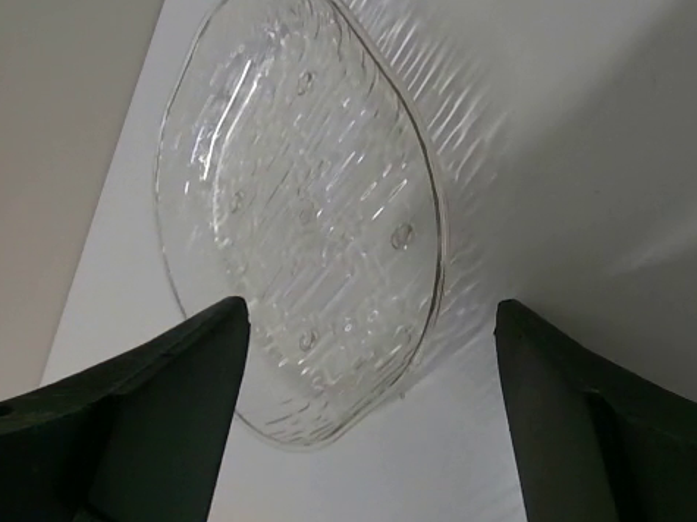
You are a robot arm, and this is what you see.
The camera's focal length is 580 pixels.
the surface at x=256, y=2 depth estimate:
8in
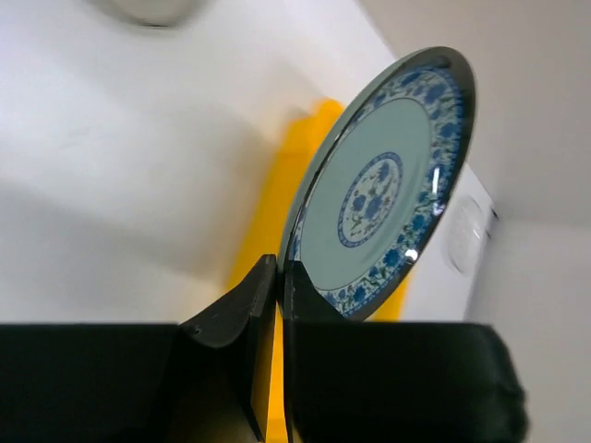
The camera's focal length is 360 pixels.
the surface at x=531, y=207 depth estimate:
32in
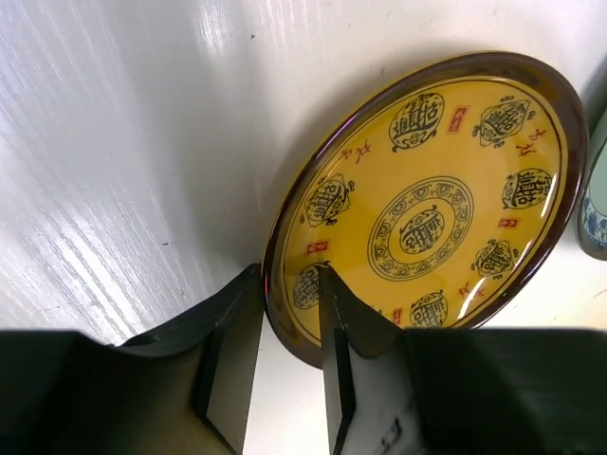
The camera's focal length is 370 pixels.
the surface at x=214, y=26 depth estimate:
4in
